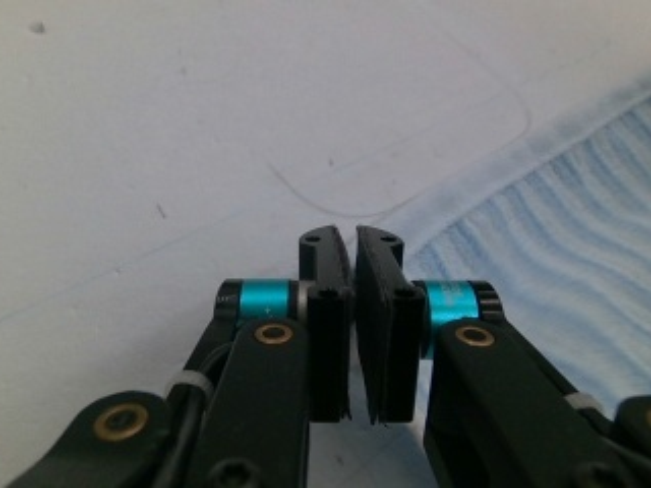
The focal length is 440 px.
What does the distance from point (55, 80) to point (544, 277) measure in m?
0.19

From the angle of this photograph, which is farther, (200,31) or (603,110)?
(603,110)

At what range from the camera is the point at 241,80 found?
0.18m

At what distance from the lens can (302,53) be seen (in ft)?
0.67

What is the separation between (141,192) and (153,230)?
0.02 metres

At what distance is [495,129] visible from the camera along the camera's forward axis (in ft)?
0.69

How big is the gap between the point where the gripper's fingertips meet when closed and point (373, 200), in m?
0.06

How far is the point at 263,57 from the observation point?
0.639ft

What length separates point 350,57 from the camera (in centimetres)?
21.1

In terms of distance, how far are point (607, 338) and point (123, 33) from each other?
22.0 cm

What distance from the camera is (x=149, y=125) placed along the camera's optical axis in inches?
6.17

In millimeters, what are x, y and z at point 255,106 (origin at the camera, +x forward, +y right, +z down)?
(176, -28, -55)

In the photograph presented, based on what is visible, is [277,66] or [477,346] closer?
[477,346]

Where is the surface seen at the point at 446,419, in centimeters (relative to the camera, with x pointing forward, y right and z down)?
(7.3, 2.0, 2.9)

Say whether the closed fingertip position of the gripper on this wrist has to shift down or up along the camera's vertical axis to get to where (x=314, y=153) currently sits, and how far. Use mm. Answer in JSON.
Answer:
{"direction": "up", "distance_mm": 42}

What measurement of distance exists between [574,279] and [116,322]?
158mm

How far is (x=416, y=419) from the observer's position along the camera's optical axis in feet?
0.34

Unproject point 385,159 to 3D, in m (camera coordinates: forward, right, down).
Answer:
(0.178, 0.024, -0.034)

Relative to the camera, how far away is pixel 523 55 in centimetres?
25.7

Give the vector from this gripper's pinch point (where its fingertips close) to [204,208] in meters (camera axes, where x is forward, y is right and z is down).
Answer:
(0.029, -0.044, -0.019)

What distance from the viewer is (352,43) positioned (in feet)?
0.72

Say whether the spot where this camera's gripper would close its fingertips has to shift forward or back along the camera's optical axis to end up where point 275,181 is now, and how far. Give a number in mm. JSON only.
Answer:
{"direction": "forward", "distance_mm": 43}

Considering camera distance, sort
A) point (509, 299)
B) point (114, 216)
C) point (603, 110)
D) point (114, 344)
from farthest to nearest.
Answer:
point (603, 110)
point (509, 299)
point (114, 216)
point (114, 344)

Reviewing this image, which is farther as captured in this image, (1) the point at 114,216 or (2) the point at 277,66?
(2) the point at 277,66

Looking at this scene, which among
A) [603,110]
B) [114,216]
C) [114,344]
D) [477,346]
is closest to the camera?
[477,346]

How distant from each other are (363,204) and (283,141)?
40 millimetres
